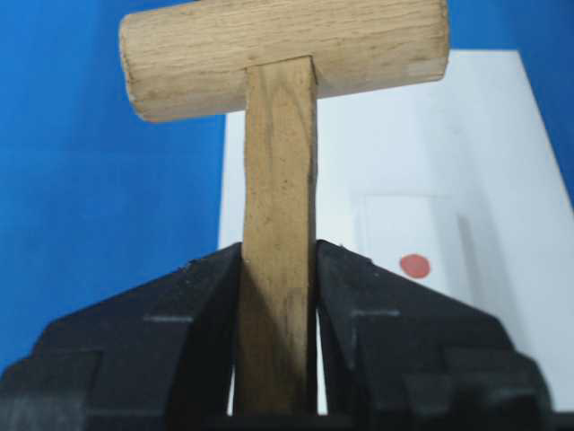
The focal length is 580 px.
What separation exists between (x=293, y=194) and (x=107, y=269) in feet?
0.74

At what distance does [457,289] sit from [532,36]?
10.35 inches

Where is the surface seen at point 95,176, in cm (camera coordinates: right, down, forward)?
(-12.3, -3.1, 38.1)

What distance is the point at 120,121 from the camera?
409 millimetres

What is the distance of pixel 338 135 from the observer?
1.326 feet

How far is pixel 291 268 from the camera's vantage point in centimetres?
13.7

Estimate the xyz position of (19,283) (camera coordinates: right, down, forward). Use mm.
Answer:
(-152, 34, 336)

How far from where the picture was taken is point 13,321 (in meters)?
0.32

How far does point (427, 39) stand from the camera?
15.3cm

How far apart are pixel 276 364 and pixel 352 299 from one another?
0.146 ft

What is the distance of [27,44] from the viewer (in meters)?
0.46

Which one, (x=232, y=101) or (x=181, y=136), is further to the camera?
(x=181, y=136)

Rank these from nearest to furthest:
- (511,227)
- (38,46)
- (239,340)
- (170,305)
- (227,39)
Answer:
(170,305) < (239,340) < (227,39) < (511,227) < (38,46)

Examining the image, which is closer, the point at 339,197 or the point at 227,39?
the point at 227,39

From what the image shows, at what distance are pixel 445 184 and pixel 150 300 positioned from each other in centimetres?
31.4

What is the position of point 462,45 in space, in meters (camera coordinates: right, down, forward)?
(0.142, -0.141, 0.462)

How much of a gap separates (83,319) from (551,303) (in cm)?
30.9

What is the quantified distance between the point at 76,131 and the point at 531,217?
0.31 meters

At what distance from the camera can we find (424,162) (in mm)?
391

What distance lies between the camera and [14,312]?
32.6cm

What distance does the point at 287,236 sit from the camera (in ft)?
0.46

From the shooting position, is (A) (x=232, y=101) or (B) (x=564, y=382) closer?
(A) (x=232, y=101)

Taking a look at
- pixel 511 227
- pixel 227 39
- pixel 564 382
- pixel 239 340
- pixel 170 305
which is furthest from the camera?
pixel 511 227
